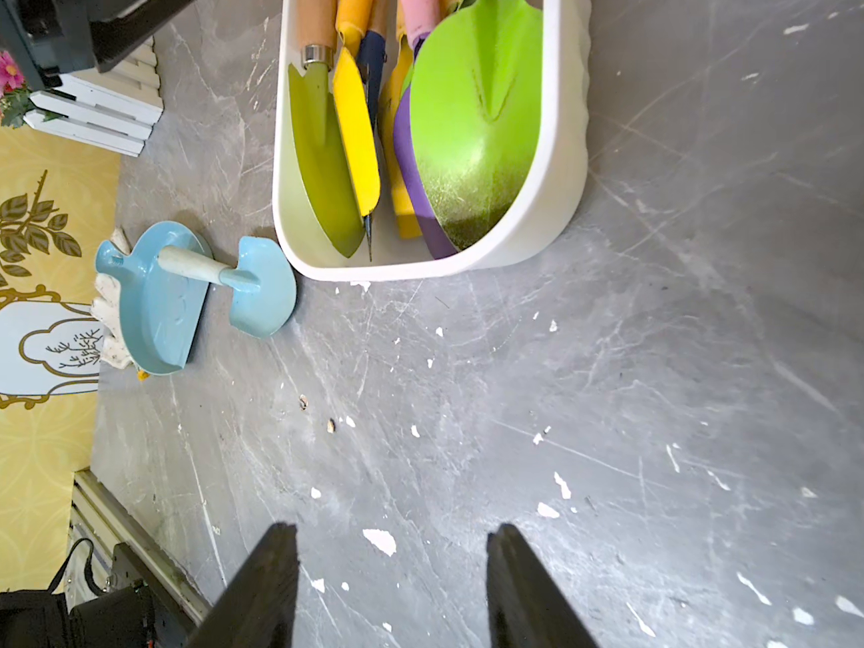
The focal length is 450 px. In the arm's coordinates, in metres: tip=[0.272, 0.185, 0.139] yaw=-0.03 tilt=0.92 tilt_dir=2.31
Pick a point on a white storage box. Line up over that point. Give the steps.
White storage box: pixel (545, 204)
Where the gripper would land: (600, 456)
Offset right in the picture: about 0.004 m
Offset up in the picture: about 0.089 m
Picture right, in the arm's axes = (cos(yaw), sin(yaw)) = (cos(-0.03), sin(-0.03)) = (1.000, -0.030)
Picture up, in the arm's axes = (-sin(yaw), cos(yaw)) = (0.030, 1.000)
Move = offset right * picture right + offset up * picture up = 0.004 * (1.000, -0.030) + 0.089 * (0.030, 1.000) = (0.007, 0.089) m
Goal = tip + move = (0.272, 0.185) + (0.007, 0.089) = (0.279, 0.274) m
Length of the move = sqrt(0.007^2 + 0.089^2) = 0.089 m
Lined up to begin with (within 0.02 m)? 0.089 >= 0.02, so no
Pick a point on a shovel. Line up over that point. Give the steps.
Shovel: pixel (318, 146)
Where the gripper would land: (600, 456)
Offset right in the picture: about -0.124 m
Offset up in the picture: about 0.148 m
Picture right, in the arm's axes = (cos(yaw), sin(yaw)) = (cos(-0.03), sin(-0.03)) = (1.000, -0.030)
Picture up, in the arm's axes = (-sin(yaw), cos(yaw)) = (0.030, 1.000)
Move = offset right * picture right + offset up * picture up = -0.124 * (1.000, -0.030) + 0.148 * (0.030, 1.000) = (-0.120, 0.152) m
Goal = tip + move = (0.272, 0.185) + (-0.120, 0.152) = (0.152, 0.337) m
Length of the move = sqrt((-0.120)^2 + 0.152^2) = 0.194 m
Lined up to begin with (within 0.02 m)? 0.194 >= 0.02, so no
